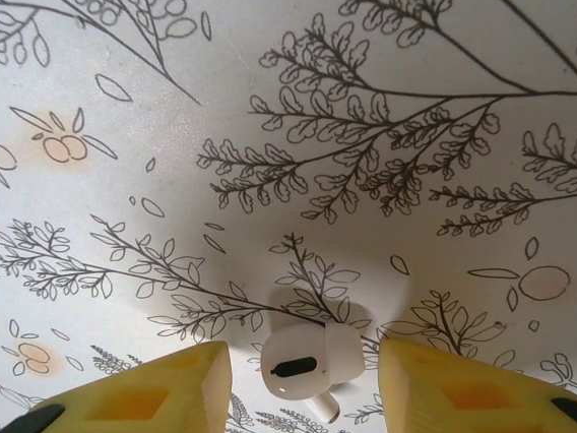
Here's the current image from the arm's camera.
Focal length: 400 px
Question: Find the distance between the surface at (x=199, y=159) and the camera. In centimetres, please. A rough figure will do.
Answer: Around 7 cm

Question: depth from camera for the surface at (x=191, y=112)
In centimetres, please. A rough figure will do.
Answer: Around 7 cm

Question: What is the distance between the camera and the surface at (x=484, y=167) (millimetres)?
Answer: Around 64 mm

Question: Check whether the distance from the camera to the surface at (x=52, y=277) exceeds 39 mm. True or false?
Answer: True

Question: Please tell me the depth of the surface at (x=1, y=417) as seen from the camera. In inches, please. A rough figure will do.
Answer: Around 6 in

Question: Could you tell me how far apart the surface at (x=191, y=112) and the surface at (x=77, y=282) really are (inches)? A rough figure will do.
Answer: Around 2 in

